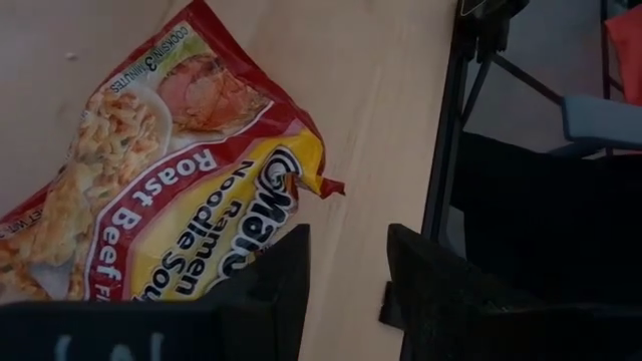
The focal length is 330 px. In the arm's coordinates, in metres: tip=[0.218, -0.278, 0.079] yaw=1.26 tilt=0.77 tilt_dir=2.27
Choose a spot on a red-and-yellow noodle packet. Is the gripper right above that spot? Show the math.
Red-and-yellow noodle packet: pixel (168, 204)
Going straight down, the gripper lands at: (277, 254)
Error right in the image ≈ -0.057 m
Error up in the image ≈ 0.015 m
Image right, in the arm's axes = (cos(yaw), sin(yaw)) = (cos(1.26), sin(1.26)) = (0.306, 0.952)
Image up, in the arm's axes = (-sin(yaw), cos(yaw)) = (-0.952, 0.306)
Move = error right × image right + error up × image up = -0.057 × (0.306, 0.952) + 0.015 × (-0.952, 0.306) = (-0.032, -0.050) m
Goal = tip + move = (0.218, -0.278) + (-0.032, -0.050) = (0.186, -0.328) m
Length of the move = √((-0.032)² + (-0.050)²) = 0.059 m
Lined up (within 0.02 m)? 0.059 ≥ 0.02, so no
